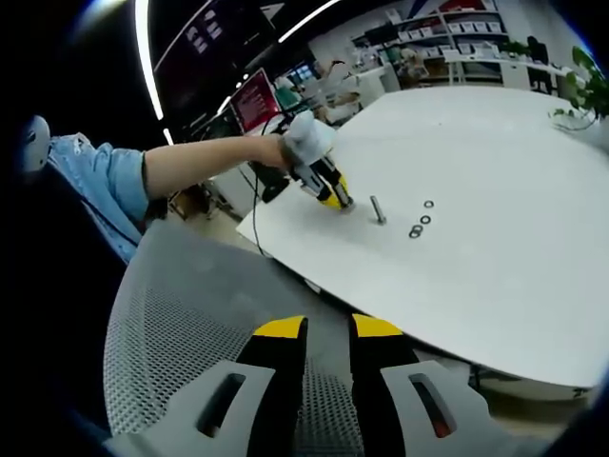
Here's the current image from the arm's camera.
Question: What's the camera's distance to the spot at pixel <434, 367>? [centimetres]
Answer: around 5.3 centimetres

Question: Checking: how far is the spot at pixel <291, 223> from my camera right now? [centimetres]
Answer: around 50.0 centimetres

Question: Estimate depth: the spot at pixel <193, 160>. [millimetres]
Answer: around 276 millimetres

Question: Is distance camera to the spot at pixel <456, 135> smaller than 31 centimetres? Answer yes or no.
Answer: no

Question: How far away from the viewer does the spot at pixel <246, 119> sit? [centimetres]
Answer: around 87.4 centimetres

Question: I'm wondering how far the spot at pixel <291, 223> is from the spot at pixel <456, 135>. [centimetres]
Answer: around 52.1 centimetres

